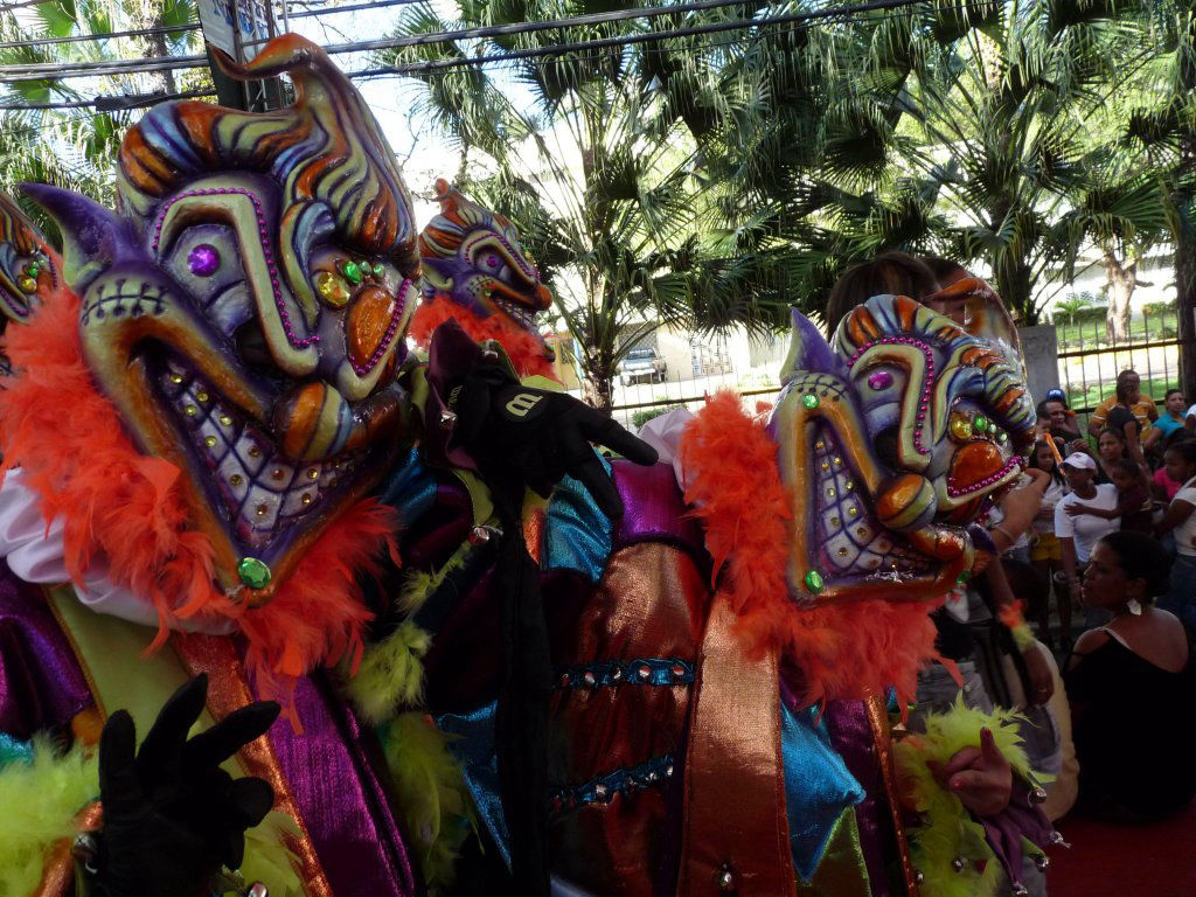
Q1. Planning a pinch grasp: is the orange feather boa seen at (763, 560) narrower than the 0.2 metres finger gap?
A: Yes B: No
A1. A

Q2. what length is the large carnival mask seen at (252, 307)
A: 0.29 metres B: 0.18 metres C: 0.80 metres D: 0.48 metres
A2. D

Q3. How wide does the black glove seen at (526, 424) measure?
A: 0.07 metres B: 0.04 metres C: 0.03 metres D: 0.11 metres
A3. D

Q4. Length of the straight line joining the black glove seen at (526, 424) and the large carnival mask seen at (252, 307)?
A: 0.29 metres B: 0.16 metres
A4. A

